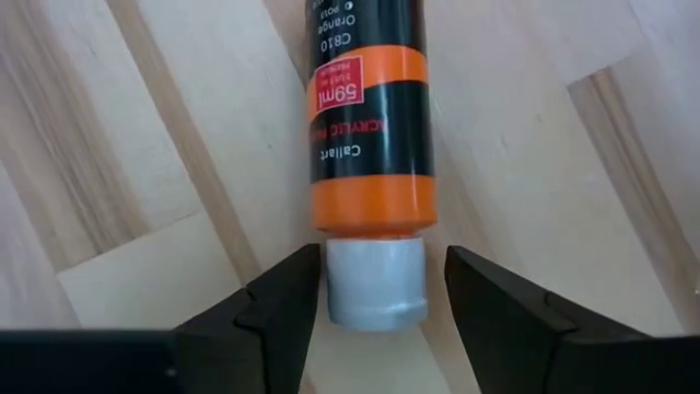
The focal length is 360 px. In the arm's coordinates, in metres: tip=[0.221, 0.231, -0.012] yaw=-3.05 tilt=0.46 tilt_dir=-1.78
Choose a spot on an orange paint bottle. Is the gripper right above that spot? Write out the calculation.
Orange paint bottle: pixel (372, 122)
Going straight down, the gripper lands at: (384, 259)
Offset right in the picture ≈ -0.010 m
Offset up in the picture ≈ 0.034 m
Picture right, in the arm's axes = (cos(yaw), sin(yaw)) = (cos(-3.05), sin(-3.05)) = (-0.996, -0.091)
Picture up, in the arm's axes = (-sin(yaw), cos(yaw)) = (0.091, -0.996)
Move = offset right · picture right + offset up · picture up = -0.010 · (-0.996, -0.091) + 0.034 · (0.091, -0.996) = (0.013, -0.033) m
Goal = tip + move = (0.221, 0.231) + (0.013, -0.033) = (0.234, 0.198) m
Length of the move = √(0.013² + (-0.033)²) = 0.035 m
Lined up (within 0.02 m)? 0.035 ≥ 0.02, so no
